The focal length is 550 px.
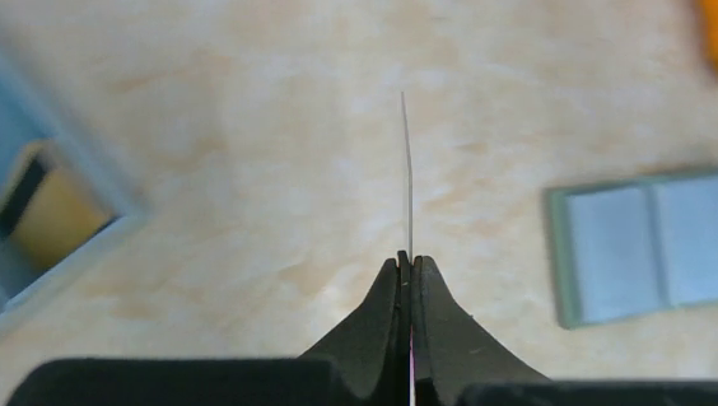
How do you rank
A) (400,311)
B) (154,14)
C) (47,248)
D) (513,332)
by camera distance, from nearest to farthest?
(400,311) → (47,248) → (154,14) → (513,332)

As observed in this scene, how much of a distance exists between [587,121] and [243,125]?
249 millimetres

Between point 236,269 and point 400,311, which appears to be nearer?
point 400,311

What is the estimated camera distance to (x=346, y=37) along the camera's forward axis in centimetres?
38.0

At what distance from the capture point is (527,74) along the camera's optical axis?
39.3 cm

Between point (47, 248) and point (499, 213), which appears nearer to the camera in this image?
point (47, 248)

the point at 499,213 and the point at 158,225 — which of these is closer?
the point at 158,225

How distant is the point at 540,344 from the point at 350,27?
10.47 inches

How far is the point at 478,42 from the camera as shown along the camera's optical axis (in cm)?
38.9

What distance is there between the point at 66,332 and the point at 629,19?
45.1 centimetres

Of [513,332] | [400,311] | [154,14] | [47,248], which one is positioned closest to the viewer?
[400,311]

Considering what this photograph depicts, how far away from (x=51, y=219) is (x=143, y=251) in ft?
0.227

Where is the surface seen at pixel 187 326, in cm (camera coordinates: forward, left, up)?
(37.1, 11.1, -8.1)

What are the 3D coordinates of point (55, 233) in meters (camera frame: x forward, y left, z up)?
(0.310, 0.162, -0.016)

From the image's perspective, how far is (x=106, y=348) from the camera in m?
0.367

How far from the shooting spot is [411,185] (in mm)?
386

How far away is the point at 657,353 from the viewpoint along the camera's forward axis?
407mm

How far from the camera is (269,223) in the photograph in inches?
14.80

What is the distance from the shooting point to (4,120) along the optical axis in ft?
1.176

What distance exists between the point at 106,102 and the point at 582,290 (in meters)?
0.348

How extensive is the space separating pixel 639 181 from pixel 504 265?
12.5 cm

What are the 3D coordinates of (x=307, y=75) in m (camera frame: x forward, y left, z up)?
(0.377, 0.034, 0.086)

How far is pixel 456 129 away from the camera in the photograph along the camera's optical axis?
38.8 centimetres
